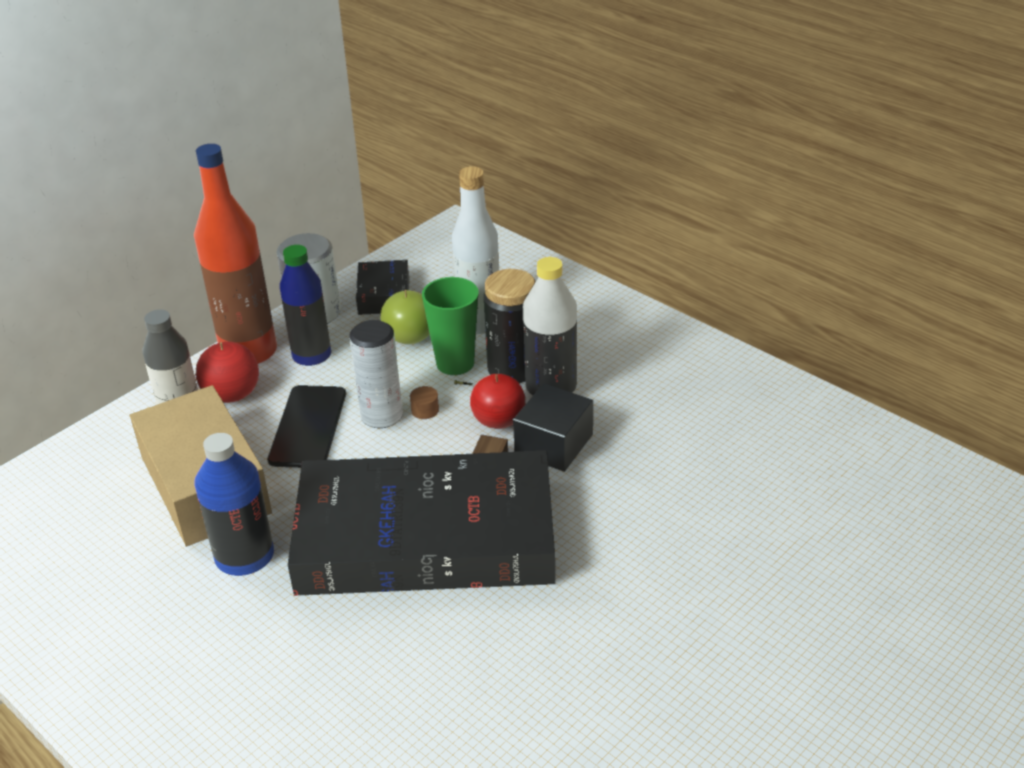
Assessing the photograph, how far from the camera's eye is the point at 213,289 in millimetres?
1620

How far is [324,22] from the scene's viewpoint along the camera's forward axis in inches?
77.14

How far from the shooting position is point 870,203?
3.136 m

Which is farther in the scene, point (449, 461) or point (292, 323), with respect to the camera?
point (292, 323)

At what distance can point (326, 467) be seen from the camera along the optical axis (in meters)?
1.462

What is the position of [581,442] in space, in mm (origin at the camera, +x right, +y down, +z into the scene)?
(83, 70, 1537)

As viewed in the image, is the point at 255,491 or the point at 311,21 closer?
the point at 255,491

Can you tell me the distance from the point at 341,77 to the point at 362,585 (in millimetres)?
970

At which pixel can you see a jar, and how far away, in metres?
(506,321), 1.576 metres

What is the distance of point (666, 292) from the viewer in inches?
113.11

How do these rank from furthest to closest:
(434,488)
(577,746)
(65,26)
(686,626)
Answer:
(65,26)
(434,488)
(686,626)
(577,746)

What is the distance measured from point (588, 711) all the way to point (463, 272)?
64.2 cm

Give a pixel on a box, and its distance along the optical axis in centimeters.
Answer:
[422,523], 138.9 centimeters

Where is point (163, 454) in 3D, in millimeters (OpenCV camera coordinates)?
(-395, 80, 1454)

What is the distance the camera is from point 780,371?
165.0cm

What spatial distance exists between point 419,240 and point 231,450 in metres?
0.671

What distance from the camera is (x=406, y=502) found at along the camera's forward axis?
4.642 feet

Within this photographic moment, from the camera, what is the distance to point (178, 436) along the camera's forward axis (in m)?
1.478

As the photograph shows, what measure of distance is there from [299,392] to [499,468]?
0.325 m
